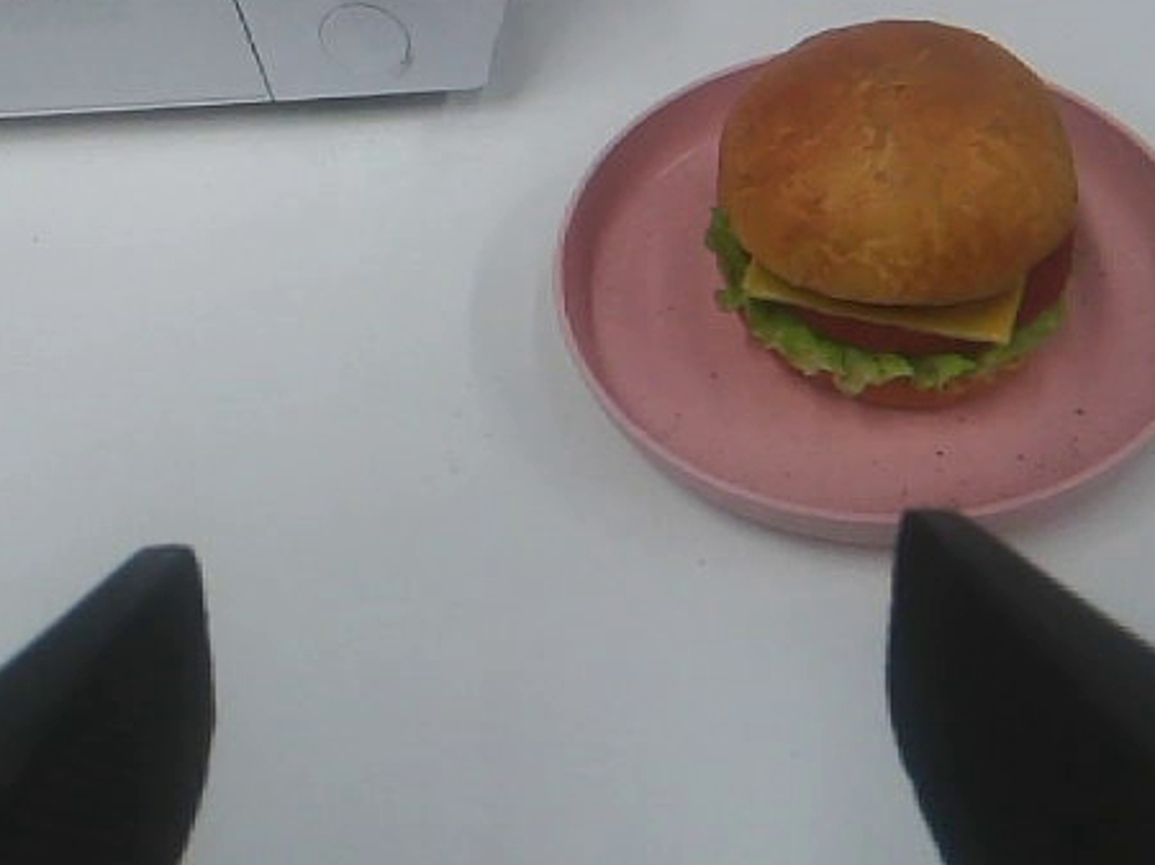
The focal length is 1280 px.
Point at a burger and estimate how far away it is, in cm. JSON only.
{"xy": [897, 178], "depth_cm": 36.0}
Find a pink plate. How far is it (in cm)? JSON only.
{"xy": [812, 460], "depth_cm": 40.8}
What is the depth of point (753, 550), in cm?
39.5
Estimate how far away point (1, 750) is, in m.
0.082
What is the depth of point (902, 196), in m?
0.360
